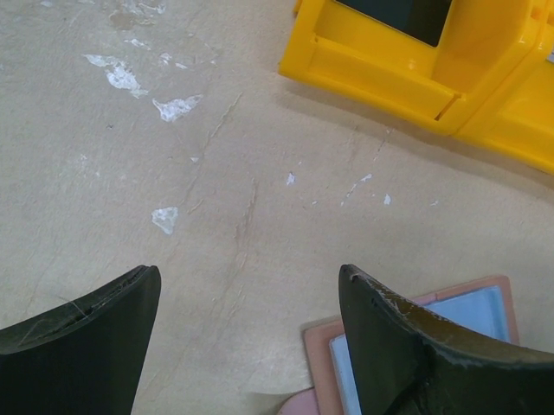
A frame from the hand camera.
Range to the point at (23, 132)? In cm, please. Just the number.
21.6
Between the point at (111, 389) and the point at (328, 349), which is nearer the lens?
point at (111, 389)
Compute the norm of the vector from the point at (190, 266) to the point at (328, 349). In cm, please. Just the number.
11.0
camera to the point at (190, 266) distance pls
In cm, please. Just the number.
23.6
